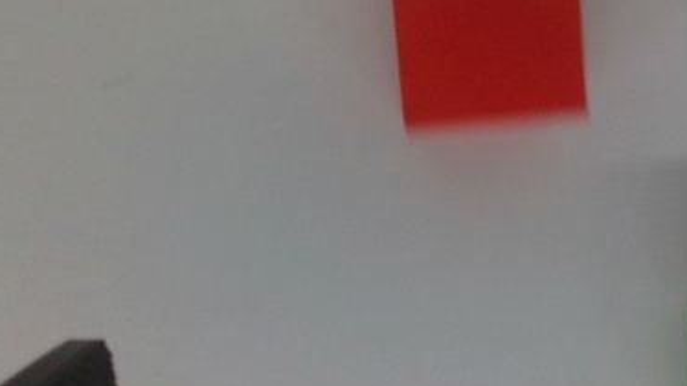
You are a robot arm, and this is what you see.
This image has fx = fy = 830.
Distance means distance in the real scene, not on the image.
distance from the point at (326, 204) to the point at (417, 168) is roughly 0.033 m
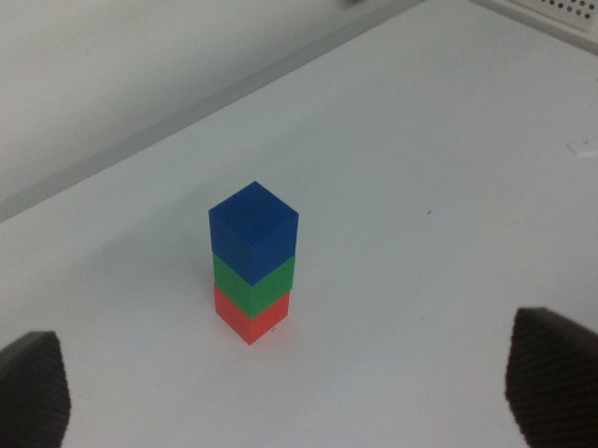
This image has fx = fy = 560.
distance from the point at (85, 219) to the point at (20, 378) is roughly 0.541 m
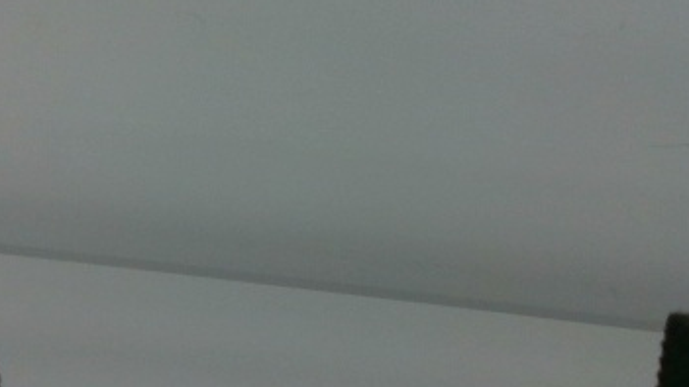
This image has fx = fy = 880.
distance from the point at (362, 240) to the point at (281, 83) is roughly 0.132 m
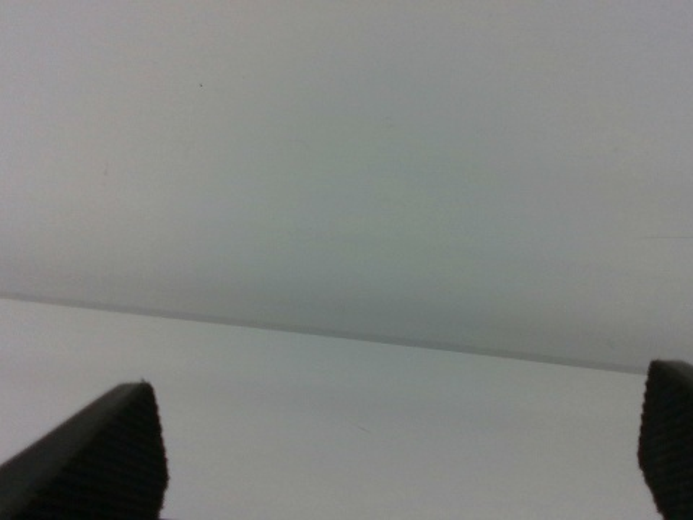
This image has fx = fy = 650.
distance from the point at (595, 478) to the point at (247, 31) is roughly 0.451 m
